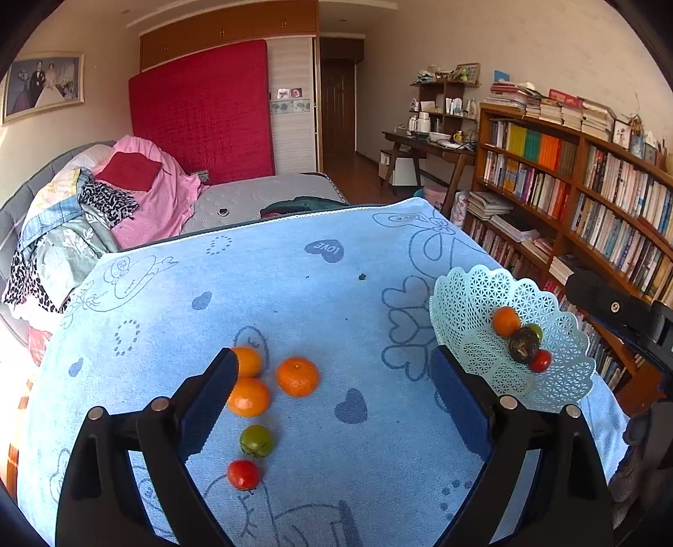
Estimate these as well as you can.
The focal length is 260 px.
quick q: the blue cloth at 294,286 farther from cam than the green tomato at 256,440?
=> Yes.
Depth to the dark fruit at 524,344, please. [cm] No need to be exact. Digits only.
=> 22
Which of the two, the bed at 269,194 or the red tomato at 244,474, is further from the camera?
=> bed
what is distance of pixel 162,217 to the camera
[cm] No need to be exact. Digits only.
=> 121
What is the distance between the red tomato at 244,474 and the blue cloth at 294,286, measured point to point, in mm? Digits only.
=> 253
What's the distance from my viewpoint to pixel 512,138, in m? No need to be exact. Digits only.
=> 1.17
